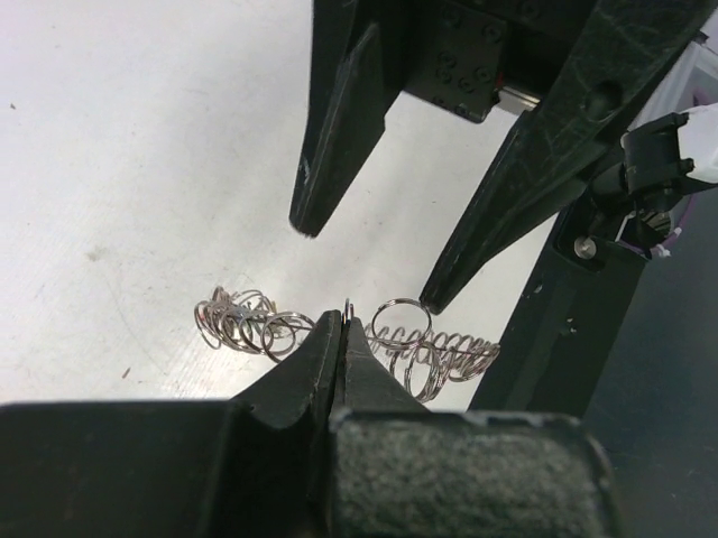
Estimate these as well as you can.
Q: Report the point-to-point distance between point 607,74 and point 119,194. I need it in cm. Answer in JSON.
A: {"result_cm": 49.1}
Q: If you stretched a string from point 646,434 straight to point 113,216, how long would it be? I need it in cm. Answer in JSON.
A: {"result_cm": 67.3}
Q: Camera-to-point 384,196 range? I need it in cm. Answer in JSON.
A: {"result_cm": 52.4}
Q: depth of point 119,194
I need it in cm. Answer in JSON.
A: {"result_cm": 47.7}
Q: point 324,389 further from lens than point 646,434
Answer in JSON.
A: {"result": false}
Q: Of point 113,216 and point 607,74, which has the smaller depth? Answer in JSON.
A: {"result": "point 607,74"}
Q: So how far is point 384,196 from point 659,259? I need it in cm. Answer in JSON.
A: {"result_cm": 37.4}
